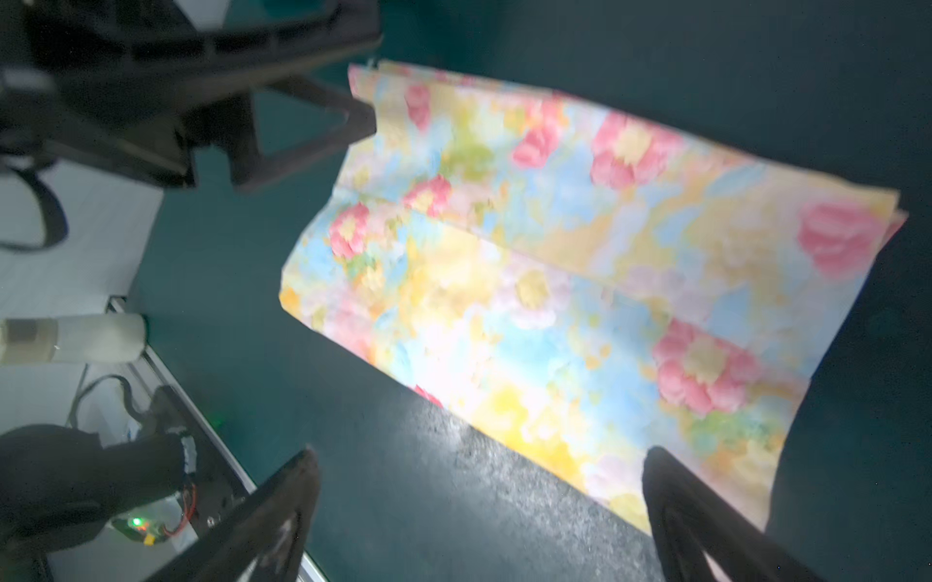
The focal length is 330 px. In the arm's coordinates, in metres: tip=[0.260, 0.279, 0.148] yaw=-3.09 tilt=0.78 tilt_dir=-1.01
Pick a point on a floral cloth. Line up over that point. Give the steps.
Floral cloth: pixel (600, 280)
Going straight down, the gripper lands at: (557, 406)
Offset right in the image ≈ 0.030 m
Offset up in the image ≈ 0.071 m
Image right, in the arm's axes = (cos(yaw), sin(yaw)) = (cos(-3.09), sin(-3.09)) = (-0.999, -0.052)
Image up, in the arm's axes = (-sin(yaw), cos(yaw)) = (0.052, -0.999)
Move = offset right × image right + offset up × image up = 0.030 × (-0.999, -0.052) + 0.071 × (0.052, -0.999) = (-0.026, -0.072) m
Goal = tip + move = (0.260, 0.279) + (-0.026, -0.072) = (0.234, 0.207) m
Distance to move = √((-0.026)² + (-0.072)²) = 0.077 m
Already lined up (within 0.02 m)? 0.077 ≥ 0.02, so no
